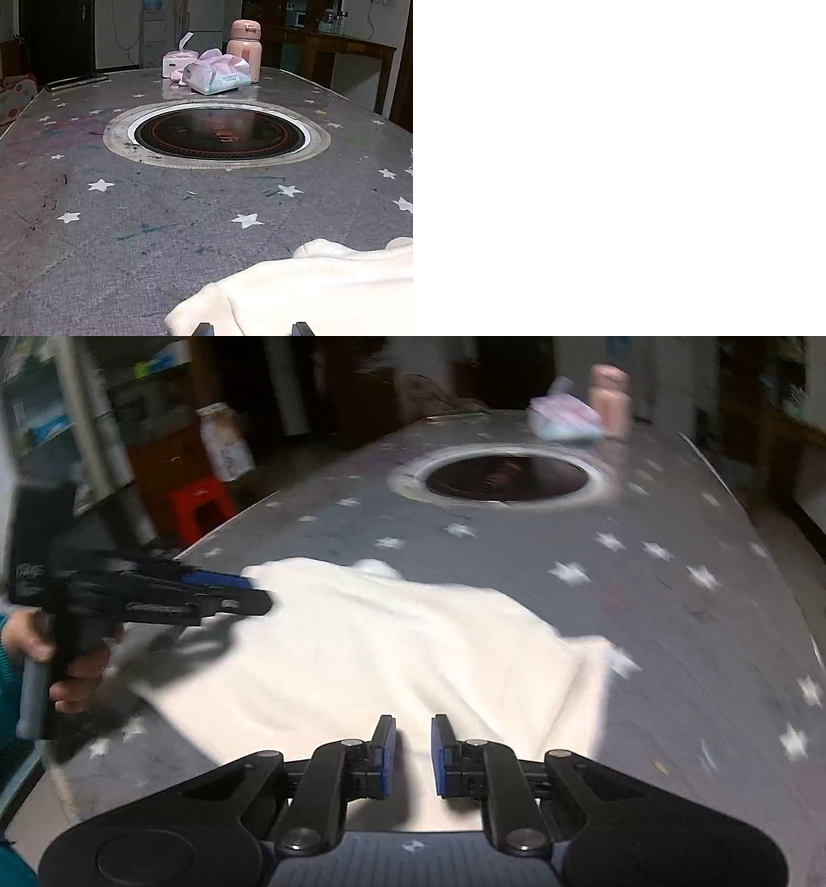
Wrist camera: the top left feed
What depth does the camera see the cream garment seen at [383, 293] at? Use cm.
Around 15.8 cm
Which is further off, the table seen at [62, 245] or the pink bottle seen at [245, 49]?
The pink bottle
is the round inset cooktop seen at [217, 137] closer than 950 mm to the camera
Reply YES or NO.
YES
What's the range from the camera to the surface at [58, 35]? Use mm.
Around 4150 mm
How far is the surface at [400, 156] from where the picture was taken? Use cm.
Around 43.5 cm
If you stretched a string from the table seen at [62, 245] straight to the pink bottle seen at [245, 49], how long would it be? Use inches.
Around 25.4 in
